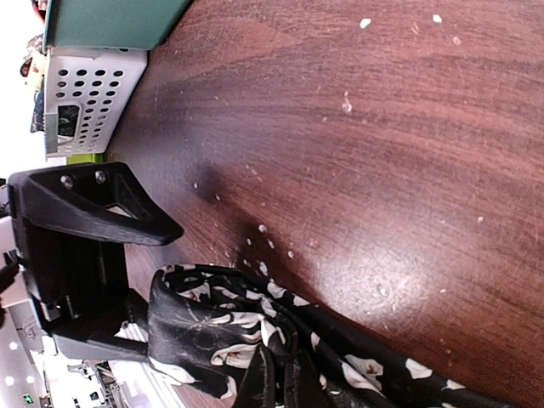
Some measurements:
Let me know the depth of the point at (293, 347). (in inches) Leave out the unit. 3.1
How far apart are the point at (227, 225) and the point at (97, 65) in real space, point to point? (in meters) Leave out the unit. 0.168
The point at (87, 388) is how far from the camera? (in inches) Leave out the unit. 95.7
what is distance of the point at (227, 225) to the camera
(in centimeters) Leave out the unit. 12.5
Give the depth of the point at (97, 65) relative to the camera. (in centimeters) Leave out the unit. 17.2
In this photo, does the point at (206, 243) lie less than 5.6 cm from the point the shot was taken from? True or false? false
